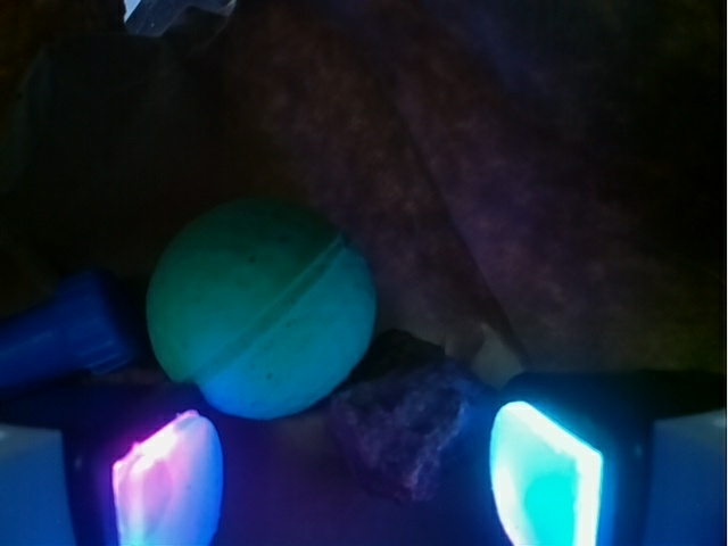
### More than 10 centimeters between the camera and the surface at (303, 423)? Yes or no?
No

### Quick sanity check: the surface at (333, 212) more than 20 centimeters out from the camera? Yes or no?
No

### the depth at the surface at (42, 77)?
8.2 centimeters

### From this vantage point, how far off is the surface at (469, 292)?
9.2 centimeters

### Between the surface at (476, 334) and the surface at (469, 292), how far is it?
1.0 centimeters

